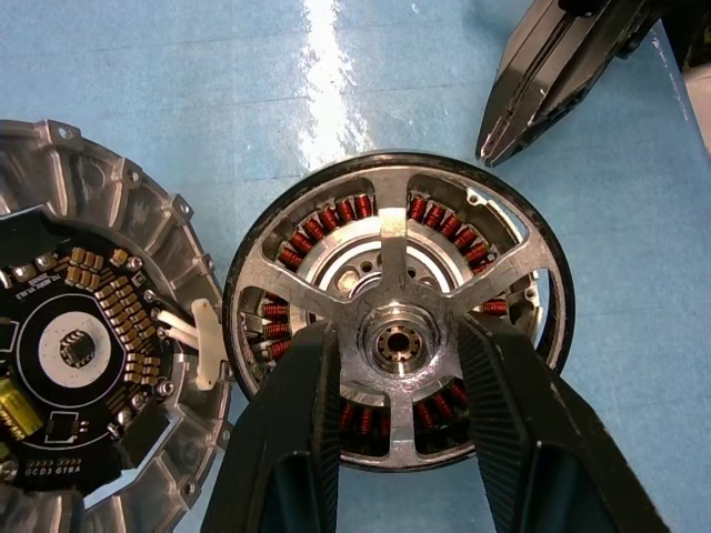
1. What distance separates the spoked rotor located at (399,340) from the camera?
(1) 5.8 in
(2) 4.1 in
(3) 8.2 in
2
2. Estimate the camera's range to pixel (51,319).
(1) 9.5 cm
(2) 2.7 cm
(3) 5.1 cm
1
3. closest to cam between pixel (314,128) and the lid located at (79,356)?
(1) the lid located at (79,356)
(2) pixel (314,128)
1
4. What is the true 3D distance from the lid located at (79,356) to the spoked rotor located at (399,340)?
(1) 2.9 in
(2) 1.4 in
1
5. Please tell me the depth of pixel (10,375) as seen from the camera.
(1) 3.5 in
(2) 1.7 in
1
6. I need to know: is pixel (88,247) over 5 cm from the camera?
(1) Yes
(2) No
1
